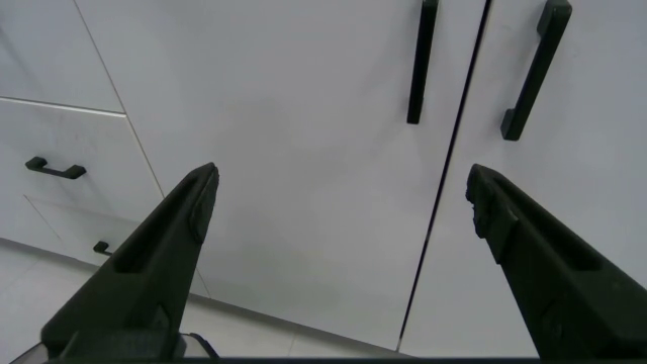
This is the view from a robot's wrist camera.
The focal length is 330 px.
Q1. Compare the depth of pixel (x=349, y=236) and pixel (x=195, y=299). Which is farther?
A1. Pixel (x=195, y=299).

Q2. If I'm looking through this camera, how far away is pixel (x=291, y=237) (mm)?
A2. Around 462 mm.

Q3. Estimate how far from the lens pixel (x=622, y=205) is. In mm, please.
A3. Around 293 mm.

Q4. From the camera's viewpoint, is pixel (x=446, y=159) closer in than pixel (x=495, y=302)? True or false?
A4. True.

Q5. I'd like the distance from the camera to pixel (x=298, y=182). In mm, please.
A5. Around 388 mm.

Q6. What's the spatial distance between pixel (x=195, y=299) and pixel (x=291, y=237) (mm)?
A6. Around 426 mm.

